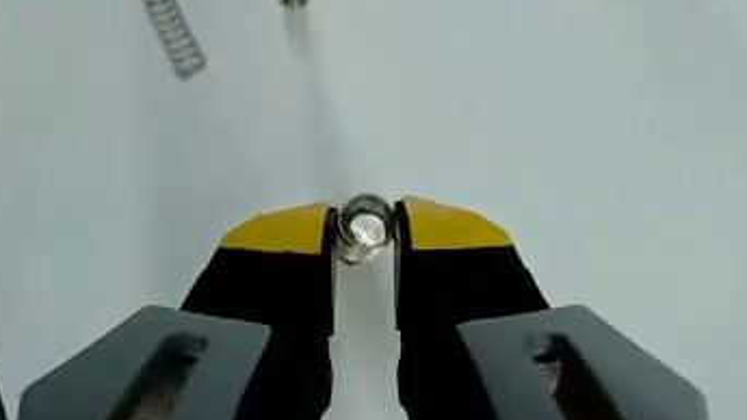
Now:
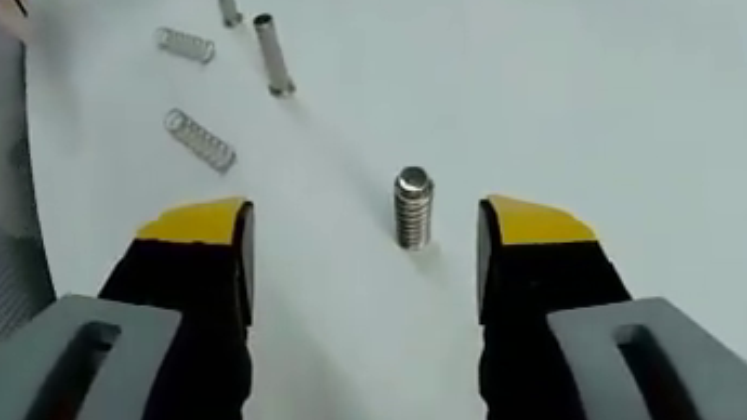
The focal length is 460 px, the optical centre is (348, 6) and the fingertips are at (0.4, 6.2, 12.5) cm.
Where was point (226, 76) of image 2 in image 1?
out of view
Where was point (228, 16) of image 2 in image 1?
out of view
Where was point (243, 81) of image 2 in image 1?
out of view
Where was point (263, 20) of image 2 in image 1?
out of view
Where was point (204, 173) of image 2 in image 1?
[164, 72]
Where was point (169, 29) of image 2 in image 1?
out of view
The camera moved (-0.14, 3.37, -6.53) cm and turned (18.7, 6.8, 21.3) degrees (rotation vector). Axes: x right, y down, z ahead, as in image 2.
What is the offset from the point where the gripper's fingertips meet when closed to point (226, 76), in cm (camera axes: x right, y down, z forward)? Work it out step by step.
Match in image 1: out of view, so can't triangulate
Estimated depth ~ 30.7 cm
Right of the camera ~ -8.4 cm
Down from the camera ~ 4.8 cm
Offset = (right, down, depth) - fingertips = (-8.4, 4.8, 30.7) - (0.4, 6.2, 12.5) = (-8.8, -1.4, 18.2) cm
Is that point where the fingertips would close? no
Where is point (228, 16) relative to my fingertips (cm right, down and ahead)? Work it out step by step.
Match in image 1: out of view, so can't triangulate
Estimated depth ~ 34.6 cm
Right of the camera ~ -9.3 cm
Down from the camera ~ 0.7 cm
Offset = (right, down, depth) - fingertips = (-9.3, 0.7, 34.6) - (0.4, 6.2, 12.5) = (-9.7, -5.5, 22.1) cm
Is that point where the fingertips would close? no
